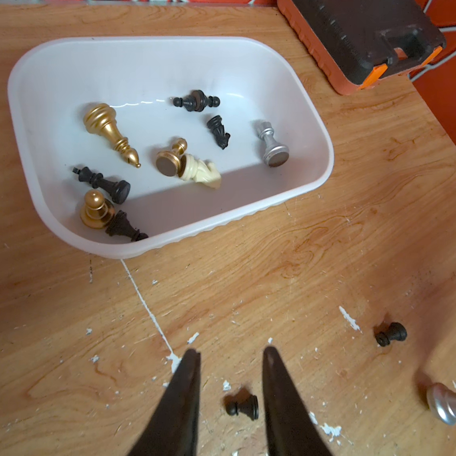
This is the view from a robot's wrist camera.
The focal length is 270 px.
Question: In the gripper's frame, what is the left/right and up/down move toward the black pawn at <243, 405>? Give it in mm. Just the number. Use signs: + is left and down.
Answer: [-10, +130]

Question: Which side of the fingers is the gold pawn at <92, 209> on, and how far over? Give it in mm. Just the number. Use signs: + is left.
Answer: +106

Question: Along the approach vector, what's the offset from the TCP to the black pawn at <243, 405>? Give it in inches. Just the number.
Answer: 2.2

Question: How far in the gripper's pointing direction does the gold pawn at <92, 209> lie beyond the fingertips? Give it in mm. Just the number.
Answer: 123

